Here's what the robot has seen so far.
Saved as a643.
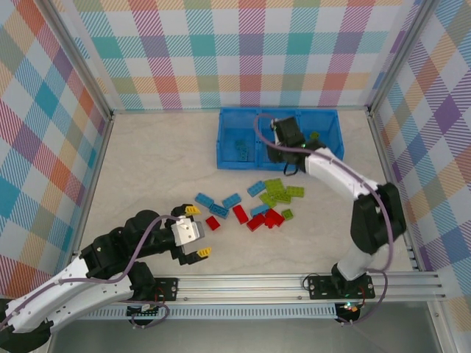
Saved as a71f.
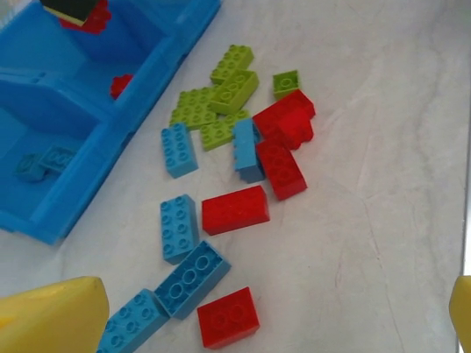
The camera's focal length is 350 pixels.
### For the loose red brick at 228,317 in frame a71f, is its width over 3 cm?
yes

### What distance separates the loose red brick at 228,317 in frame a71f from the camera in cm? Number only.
27.6

